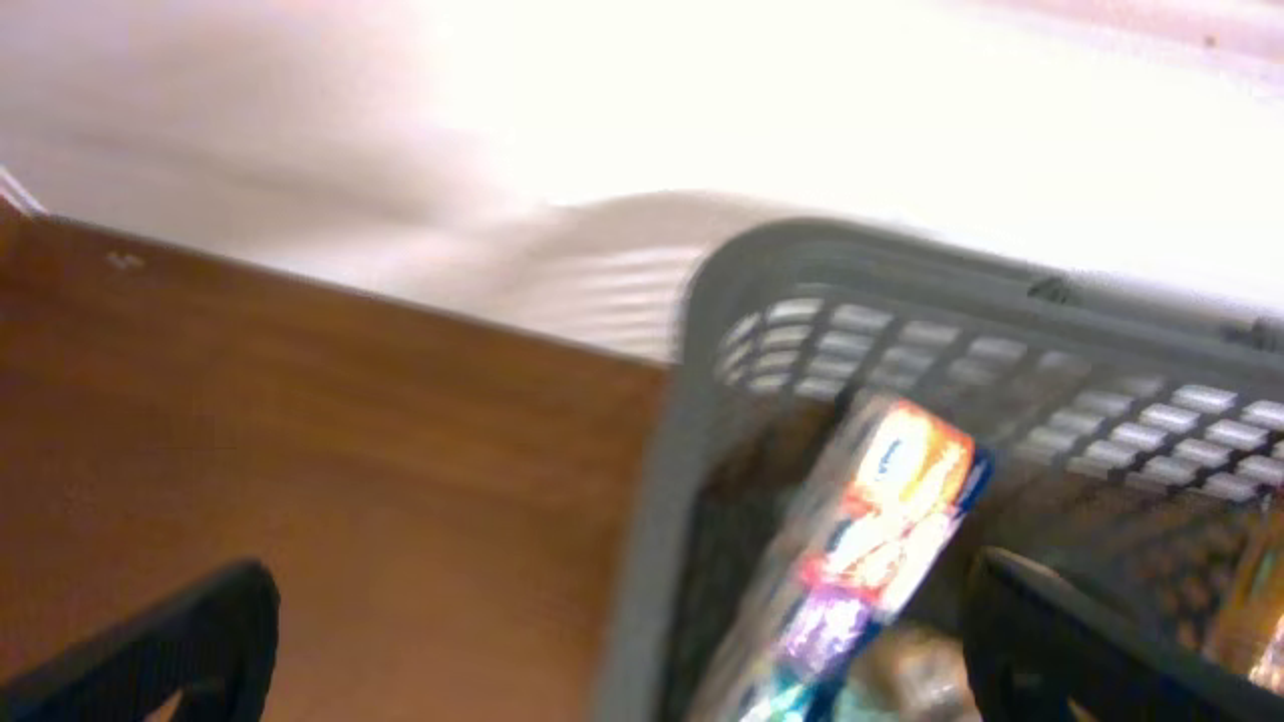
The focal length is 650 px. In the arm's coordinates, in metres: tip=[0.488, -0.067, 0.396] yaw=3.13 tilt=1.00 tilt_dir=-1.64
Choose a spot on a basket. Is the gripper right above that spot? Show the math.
Basket: pixel (1116, 390)
Where the gripper would land: (596, 684)
Offset right in the picture ≈ 0.269 m
Offset up in the picture ≈ 0.146 m
Picture right, in the arm's axes = (cos(yaw), sin(yaw)) = (cos(3.13), sin(3.13)) = (-1.000, 0.012)
Picture up, in the arm's axes = (-sin(yaw), cos(yaw)) = (-0.012, -1.000)
Move = offset right × picture right + offset up × picture up = 0.269 × (-1.000, 0.012) + 0.146 × (-0.012, -1.000) = (-0.271, -0.143) m
New position = tip + move = (0.488, -0.067) + (-0.271, -0.143) = (0.217, -0.210) m
Length of the move = √((-0.271)² + (-0.143)²) = 0.306 m
Lined up (within 0.02 m)? 0.306 ≥ 0.02, so no
